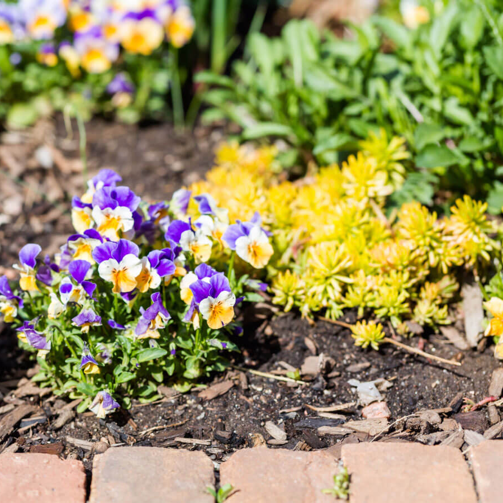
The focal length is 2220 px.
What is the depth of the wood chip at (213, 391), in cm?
171.3
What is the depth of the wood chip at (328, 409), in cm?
169.6
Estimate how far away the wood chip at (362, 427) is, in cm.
166.9
